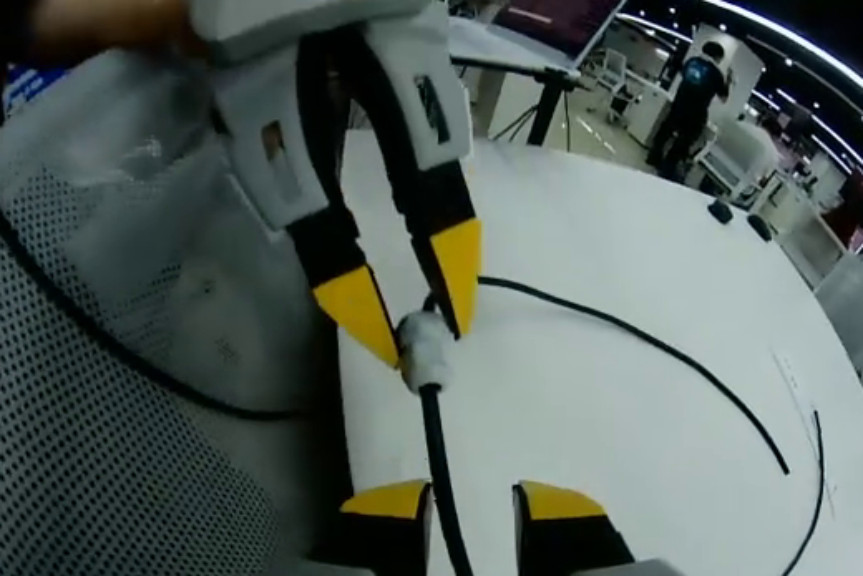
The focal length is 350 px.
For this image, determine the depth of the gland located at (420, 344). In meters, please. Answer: about 0.129 m
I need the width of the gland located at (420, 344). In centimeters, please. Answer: about 1.9 cm
